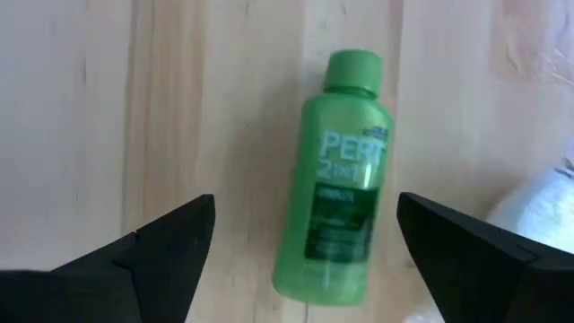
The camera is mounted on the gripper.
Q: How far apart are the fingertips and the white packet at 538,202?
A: 8.3 cm
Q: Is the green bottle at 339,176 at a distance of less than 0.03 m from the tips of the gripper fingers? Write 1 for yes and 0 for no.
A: 1
